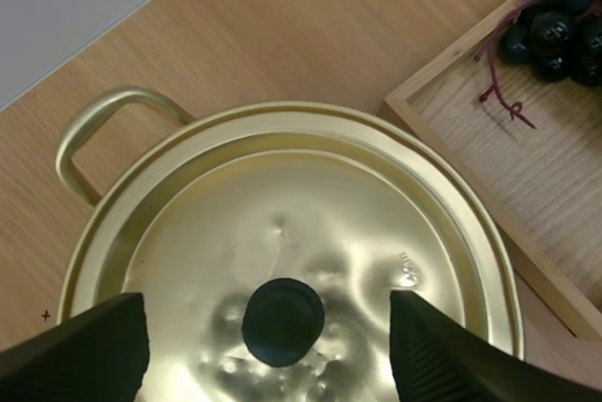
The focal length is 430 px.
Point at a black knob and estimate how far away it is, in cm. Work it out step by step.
Location: (282, 321)
Opposite edges: (249, 300), (313, 343)
Span in the image = √((313 − 249)² + (343 − 300)²) = 77 px
Actual span ≈ 2.4 cm
Distance from the camera = focal length × actual span ÷ span in the image = 430 × 2.4 ÷ 77 = 13.4 cm
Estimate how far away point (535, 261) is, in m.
0.207
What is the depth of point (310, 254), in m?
0.160
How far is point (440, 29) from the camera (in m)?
0.255
